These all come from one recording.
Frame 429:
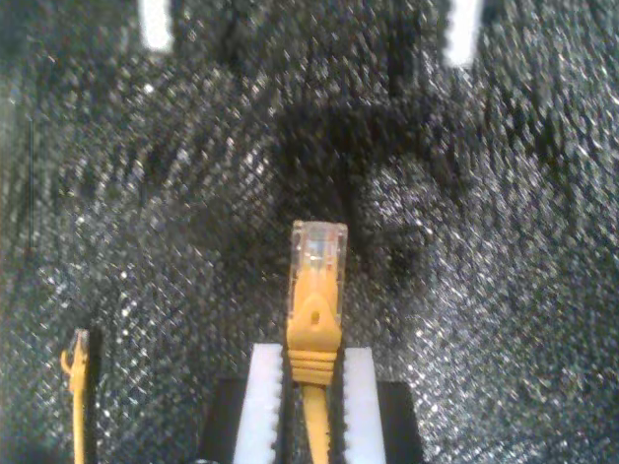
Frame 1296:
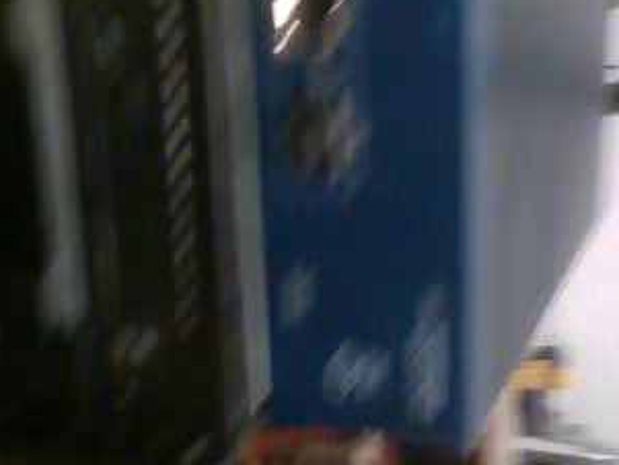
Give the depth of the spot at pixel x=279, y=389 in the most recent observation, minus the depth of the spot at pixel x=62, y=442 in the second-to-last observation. -16.8 cm.
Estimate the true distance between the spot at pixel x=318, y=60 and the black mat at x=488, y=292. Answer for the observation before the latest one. About 18.0 cm.
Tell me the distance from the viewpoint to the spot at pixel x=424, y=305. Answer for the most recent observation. About 20.9 cm.
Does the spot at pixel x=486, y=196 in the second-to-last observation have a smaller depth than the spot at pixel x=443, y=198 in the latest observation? No.
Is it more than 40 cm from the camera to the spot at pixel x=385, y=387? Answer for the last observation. No.
